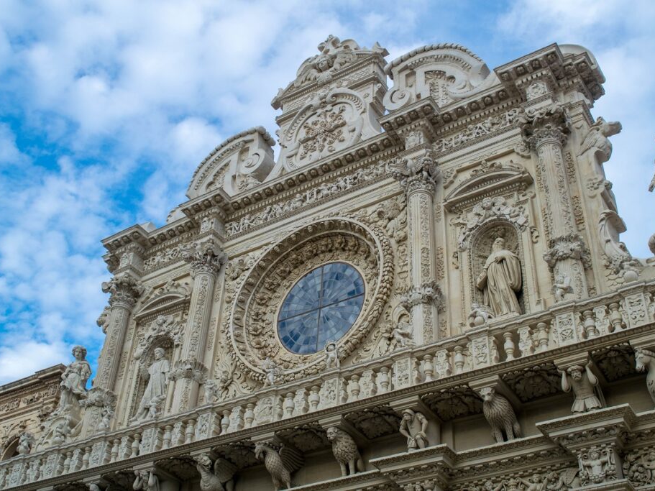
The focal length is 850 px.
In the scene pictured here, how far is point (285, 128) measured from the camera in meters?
20.2

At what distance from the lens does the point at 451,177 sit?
15.8m

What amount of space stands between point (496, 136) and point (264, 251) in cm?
530

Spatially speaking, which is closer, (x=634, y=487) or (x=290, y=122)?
(x=634, y=487)

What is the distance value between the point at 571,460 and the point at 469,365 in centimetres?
194

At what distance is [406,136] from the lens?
16592mm

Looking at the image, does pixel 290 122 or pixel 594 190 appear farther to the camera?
pixel 290 122

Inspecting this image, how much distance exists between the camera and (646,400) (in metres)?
10.5

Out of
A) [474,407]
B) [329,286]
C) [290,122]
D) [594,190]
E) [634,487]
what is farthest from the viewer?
[290,122]

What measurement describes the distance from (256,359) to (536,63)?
7568 mm

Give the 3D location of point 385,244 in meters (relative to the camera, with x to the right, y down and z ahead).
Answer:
(1.07, -0.01, 15.74)

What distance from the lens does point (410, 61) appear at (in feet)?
60.6

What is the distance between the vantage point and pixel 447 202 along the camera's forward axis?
1529cm

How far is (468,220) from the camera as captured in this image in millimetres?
14997

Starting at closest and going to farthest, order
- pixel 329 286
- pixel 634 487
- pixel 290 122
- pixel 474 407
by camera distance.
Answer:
1. pixel 634 487
2. pixel 474 407
3. pixel 329 286
4. pixel 290 122

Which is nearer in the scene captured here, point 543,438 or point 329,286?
point 543,438

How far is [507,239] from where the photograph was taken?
14559 millimetres

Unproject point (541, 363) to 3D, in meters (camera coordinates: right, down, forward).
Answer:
(2.69, 1.48, 10.69)

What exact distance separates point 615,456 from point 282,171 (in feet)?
36.6

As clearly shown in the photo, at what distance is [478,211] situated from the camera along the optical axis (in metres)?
14.9

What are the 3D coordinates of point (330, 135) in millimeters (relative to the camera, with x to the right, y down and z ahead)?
(64, -2455, 18969)

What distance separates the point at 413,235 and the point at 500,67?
12.0 ft

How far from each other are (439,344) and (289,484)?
3075 millimetres
